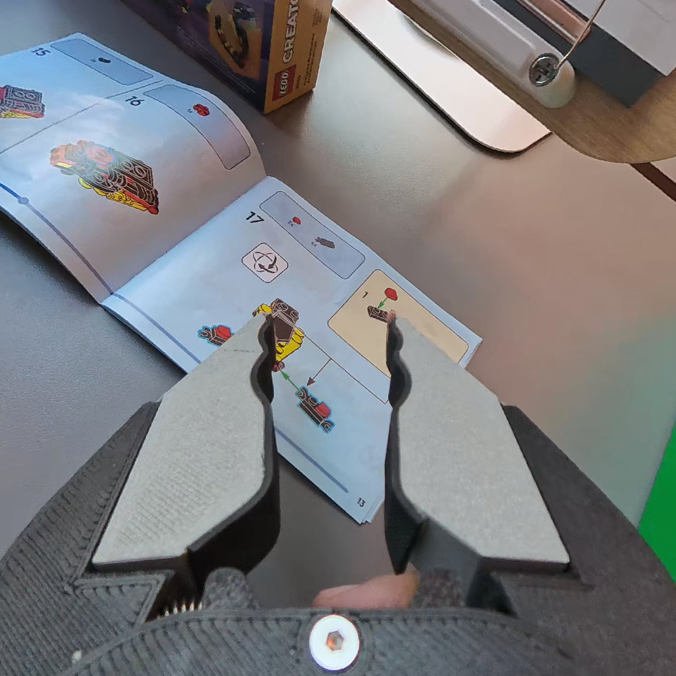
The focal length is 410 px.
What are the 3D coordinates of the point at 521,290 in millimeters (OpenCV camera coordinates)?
(98, -25, 224)

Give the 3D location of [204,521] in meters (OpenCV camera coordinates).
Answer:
(-0.022, 0.030, 0.066)

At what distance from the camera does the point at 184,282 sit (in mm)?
171

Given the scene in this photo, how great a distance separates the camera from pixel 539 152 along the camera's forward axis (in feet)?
0.927

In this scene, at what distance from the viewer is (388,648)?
0.156 ft

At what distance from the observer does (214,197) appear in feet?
0.630

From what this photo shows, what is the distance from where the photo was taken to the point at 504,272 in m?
0.227

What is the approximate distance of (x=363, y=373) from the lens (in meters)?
0.177

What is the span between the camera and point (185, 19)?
22.0 centimetres

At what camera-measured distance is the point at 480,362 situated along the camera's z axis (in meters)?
0.197

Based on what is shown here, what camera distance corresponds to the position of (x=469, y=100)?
0.281 m

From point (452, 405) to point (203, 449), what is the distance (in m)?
0.054

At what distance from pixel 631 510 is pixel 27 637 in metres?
0.219

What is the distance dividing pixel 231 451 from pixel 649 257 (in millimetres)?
292

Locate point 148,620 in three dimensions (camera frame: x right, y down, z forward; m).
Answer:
(-0.025, 0.038, 0.053)

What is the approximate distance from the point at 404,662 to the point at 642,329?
25.2cm

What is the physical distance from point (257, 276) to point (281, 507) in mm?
96
